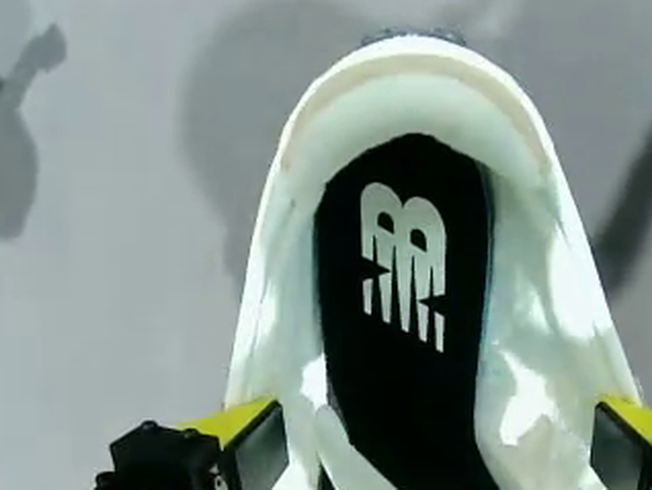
farther from camera: the point at [80, 392] or the point at [583, 160]?
[a] the point at [80, 392]
[b] the point at [583, 160]
Answer:
[a]
Along the viewing direction, how far away is the point at [189, 257]?
[a] 12.5 cm
[b] 55.2 cm
[c] 33.7 cm
[d] 20.5 cm
Answer:
[d]
What is the direct line distance between the point at [80, 392] and the point at [119, 11]?
[a] 94.3 cm
[b] 195.5 cm
[c] 21.9 cm
[d] 45.4 cm
Answer:
[c]
Report the depth value at the point at [642, 308].
[a] 38.7 cm
[b] 58.8 cm
[c] 25.4 cm
[d] 16.7 cm
Answer:
[d]
Estimate, in the real 3D scene, the distance from the point at [189, 257] to the point at [167, 365].
[a] 5.9 cm
[b] 12.6 cm
[c] 26.7 cm
[d] 2.8 cm
Answer:
[a]
